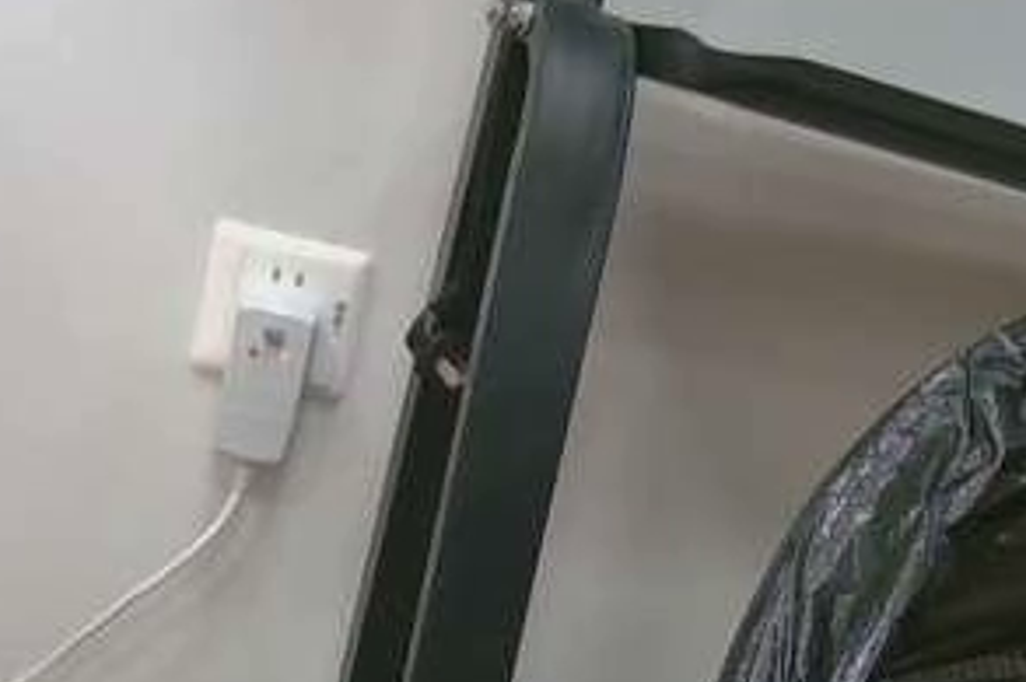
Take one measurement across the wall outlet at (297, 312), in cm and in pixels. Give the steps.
True span ~ 8.5 cm
Edge pixels: (204, 293), (358, 325)
Apparent span = sqrt((358 - 204)**2 + (325 - 293)**2) = 157 px
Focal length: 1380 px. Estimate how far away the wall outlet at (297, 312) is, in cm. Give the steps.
Depth = focal length * true span / apparent span = 1380 * 8.5 / 157 = 74.7 cm
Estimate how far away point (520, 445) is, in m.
0.527
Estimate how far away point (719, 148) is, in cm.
77.8
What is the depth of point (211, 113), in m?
0.724
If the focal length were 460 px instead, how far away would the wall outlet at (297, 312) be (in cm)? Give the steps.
Depth = focal length * true span / apparent span = 460 * 8.5 / 157 = 24.9 cm
